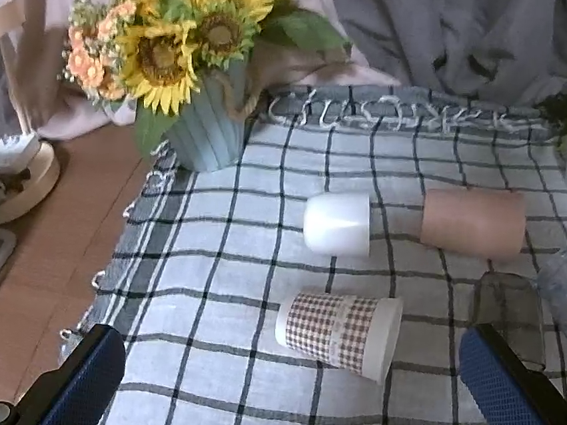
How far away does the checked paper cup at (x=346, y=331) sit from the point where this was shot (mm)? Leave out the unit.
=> 300
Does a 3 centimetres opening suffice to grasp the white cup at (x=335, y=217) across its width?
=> no
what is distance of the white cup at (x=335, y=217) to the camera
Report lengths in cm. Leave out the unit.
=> 39.2
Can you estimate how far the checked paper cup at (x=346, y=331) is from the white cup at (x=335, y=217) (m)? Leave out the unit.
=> 0.125
